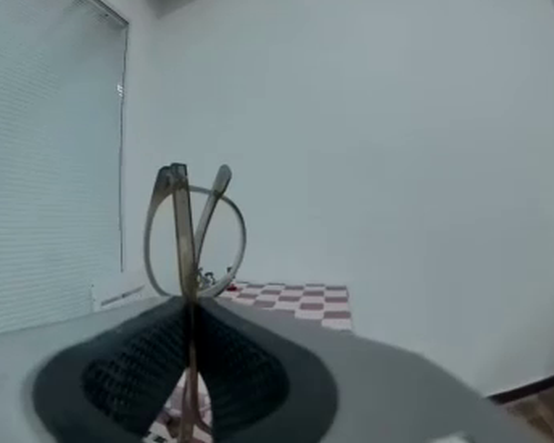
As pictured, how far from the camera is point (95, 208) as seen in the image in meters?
0.892

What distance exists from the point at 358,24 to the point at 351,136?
59.2 centimetres

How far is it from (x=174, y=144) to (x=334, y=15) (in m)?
1.141

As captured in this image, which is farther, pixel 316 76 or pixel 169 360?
pixel 316 76

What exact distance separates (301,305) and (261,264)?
13.81 inches

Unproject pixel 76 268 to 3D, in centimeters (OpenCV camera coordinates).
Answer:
(-81.5, 23.7, 79.7)

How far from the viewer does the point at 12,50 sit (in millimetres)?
398

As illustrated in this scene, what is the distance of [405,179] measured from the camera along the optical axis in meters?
1.065

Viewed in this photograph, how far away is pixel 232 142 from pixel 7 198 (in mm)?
1046

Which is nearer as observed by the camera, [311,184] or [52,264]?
[52,264]

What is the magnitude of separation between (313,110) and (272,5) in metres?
0.705

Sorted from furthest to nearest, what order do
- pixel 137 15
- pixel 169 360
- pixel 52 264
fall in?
pixel 137 15 → pixel 52 264 → pixel 169 360

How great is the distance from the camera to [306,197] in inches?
45.26

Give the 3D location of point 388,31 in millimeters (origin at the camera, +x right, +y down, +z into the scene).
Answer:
(621, -880, 1008)

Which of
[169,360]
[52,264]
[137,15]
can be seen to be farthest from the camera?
[137,15]

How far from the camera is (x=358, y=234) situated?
1.117 m

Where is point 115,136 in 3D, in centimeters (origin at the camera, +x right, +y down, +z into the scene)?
(-80.1, -42.4, 98.4)

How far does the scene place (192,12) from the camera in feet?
3.891

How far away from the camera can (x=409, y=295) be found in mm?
1089

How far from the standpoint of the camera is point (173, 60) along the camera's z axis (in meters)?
1.236

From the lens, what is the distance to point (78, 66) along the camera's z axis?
710 millimetres

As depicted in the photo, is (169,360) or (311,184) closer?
(169,360)

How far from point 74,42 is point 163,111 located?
66.0cm
